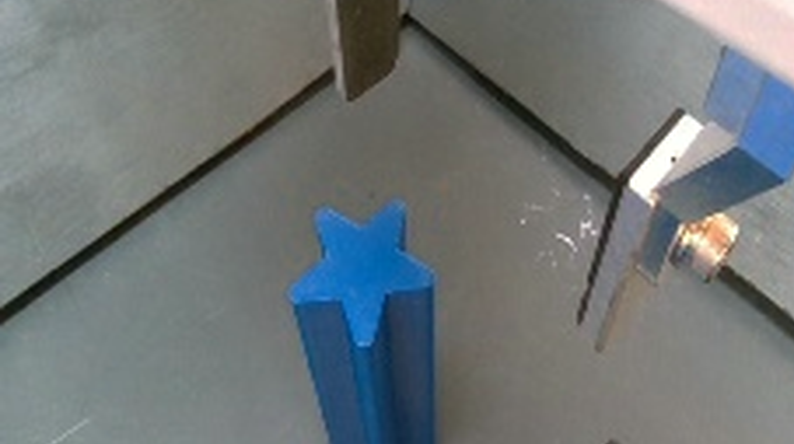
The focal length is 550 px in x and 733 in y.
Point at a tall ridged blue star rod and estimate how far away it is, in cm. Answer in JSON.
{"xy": [365, 316], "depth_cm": 15.8}
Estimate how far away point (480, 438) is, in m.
0.249
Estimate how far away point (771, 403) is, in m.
0.257
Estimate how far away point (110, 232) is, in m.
0.306
